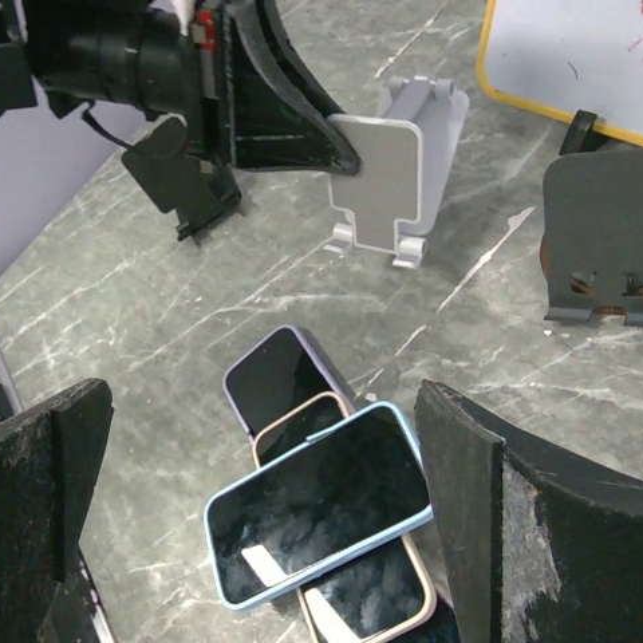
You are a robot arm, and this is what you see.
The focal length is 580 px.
Which is the closer of the black stand near column 189, row 186 and the purple-cased phone to the gripper's fingertips?
1: the purple-cased phone 2: the black stand
Answer: 1
For the dark grey bracket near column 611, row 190 to end up horizontally centred in the image, which way sideways does it need to move?
1: left 2: right
Answer: 1
What is the depth of the black stand near column 189, row 186 relative to the dark grey bracket, as seen from the camera: farther or closer?
1: closer 2: farther
Answer: 2
